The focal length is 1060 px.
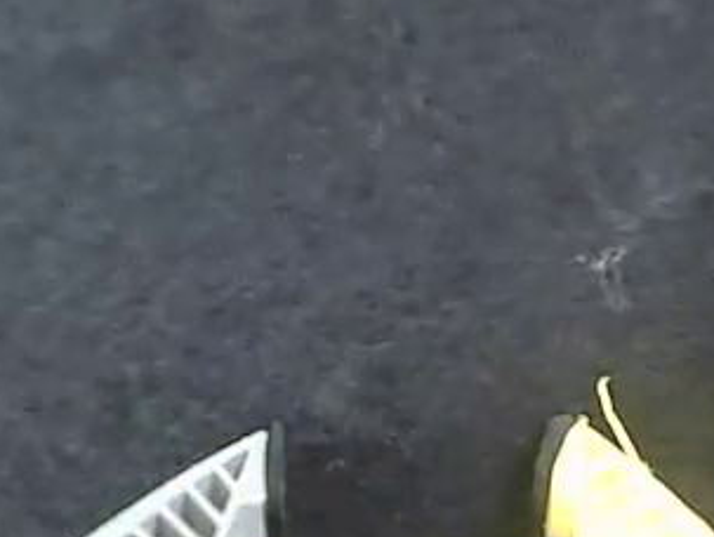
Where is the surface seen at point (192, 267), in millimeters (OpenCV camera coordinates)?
(-20, 0, 131)

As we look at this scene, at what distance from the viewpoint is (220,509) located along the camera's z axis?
0.115 m

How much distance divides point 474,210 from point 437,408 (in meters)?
0.026

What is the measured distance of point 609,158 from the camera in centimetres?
12.4

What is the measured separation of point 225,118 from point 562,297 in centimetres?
4.6

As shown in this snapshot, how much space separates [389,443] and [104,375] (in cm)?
3.7

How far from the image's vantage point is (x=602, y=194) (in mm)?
126

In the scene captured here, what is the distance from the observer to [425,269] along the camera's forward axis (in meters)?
0.130

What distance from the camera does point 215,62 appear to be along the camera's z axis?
0.407 feet

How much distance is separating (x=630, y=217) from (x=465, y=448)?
36mm

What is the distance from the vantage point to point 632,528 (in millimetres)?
107

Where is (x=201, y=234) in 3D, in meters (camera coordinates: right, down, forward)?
(-0.019, -0.004, 0.130)

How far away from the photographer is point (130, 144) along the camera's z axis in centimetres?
12.7

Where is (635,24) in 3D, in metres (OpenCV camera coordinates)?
(0.031, -0.027, 0.120)

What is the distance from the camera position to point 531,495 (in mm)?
138

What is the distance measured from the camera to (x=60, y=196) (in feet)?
0.423

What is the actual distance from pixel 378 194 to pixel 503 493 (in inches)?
1.70
